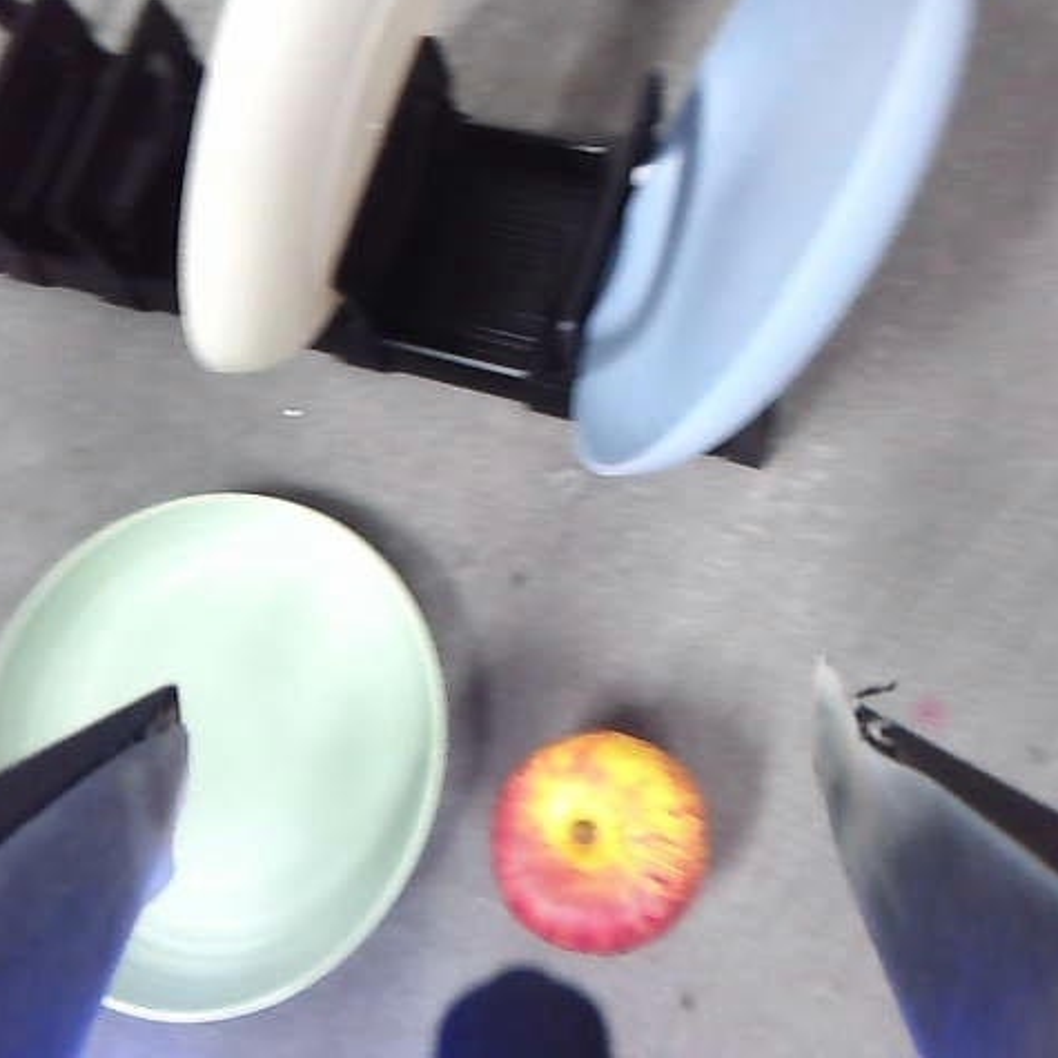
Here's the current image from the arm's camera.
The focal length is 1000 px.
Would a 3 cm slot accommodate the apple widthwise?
no
